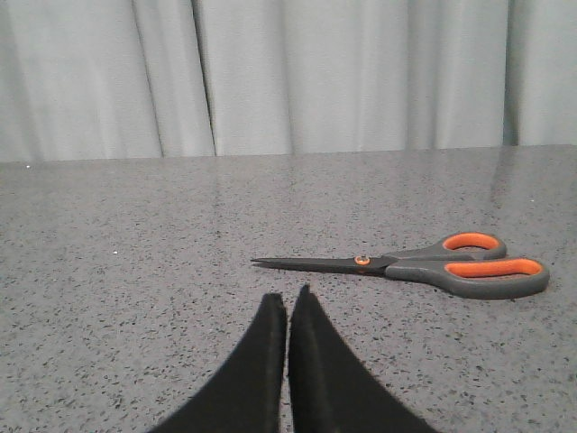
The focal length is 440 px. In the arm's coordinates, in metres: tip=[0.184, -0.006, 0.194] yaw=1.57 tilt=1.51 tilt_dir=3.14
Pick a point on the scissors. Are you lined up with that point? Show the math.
Scissors: pixel (425, 268)
Going straight down, the gripper lands: below the image
Gap right in the image ≈ 0.096 m
Gap up in the image ≈ 0.164 m
Image right, in the arm's axes = (cos(yaw), sin(yaw)) = (cos(1.57), sin(1.57)) = (0.001, 1.000)
Image up, in the arm's axes = (-sin(yaw), cos(yaw)) = (-1.000, 0.001)
Move = gap right · image right + gap up · image up = 0.096 · (0.001, 1.000) + 0.164 · (-1.000, 0.001) = (-0.164, 0.096) m
New position = tip + move = (0.184, -0.006) + (-0.164, 0.096) = (0.020, 0.090) m
Length of the move = √((-0.164)² + 0.096²) = 0.190 m
Lined up (within 0.02 m)? 0.190 ≥ 0.02, so no
